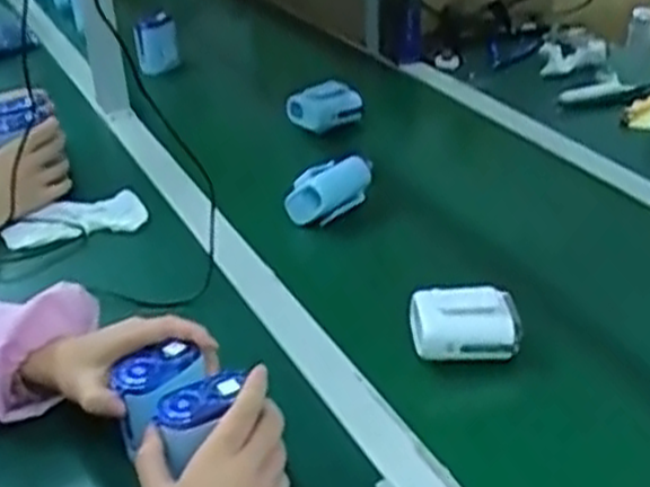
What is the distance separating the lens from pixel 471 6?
152.9cm

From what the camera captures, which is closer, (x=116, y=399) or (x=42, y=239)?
(x=116, y=399)

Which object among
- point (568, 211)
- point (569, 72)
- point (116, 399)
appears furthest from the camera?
point (569, 72)

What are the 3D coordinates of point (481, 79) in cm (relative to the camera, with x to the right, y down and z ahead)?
(22.7, -23.8, 130.5)

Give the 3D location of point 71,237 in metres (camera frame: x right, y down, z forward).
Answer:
(-0.283, -0.007, 1.020)

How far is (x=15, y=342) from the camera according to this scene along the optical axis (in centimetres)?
70.0

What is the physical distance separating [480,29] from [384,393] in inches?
34.47

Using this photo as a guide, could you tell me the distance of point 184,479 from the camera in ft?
1.879

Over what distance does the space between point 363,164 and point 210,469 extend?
48.5 cm

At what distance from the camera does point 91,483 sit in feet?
2.142

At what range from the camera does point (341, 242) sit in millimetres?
998

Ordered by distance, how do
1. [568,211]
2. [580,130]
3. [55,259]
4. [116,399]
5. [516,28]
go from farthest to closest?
[516,28] > [580,130] > [568,211] > [55,259] > [116,399]

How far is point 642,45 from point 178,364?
132.7cm

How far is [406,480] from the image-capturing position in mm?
644

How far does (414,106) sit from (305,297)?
524mm

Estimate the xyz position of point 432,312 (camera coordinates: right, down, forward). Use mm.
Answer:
(88, 57, 737)

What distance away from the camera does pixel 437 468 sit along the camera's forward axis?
661mm

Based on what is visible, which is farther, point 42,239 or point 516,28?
point 516,28

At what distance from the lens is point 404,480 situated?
644 mm

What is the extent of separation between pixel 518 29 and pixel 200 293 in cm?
86.2

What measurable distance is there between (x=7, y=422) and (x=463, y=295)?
37.9cm

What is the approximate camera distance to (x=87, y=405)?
64.3 centimetres
